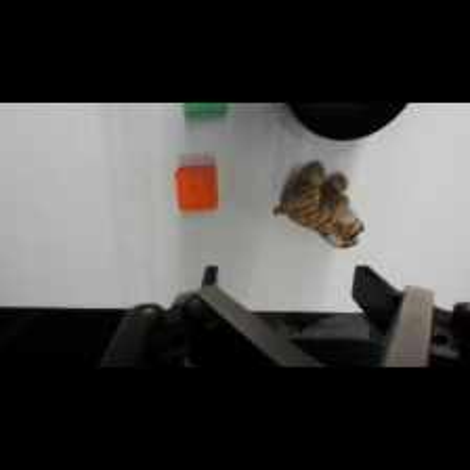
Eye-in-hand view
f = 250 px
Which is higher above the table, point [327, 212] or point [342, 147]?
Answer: Point [327, 212].
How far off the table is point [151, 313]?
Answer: 12.9 inches.
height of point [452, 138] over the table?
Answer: 0.0 inches.
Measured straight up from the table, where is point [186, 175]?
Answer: 2.1 inches.
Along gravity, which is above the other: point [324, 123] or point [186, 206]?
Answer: Point [186, 206].
